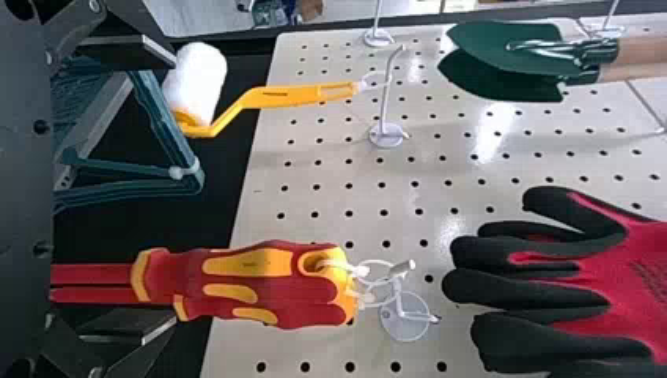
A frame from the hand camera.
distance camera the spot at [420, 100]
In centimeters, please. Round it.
About 37cm
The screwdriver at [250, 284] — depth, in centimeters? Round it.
About 15cm
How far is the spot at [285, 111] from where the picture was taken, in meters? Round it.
About 0.37m
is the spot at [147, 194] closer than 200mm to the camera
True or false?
False
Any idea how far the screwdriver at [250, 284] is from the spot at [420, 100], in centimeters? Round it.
About 29cm
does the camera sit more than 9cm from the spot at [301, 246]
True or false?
True
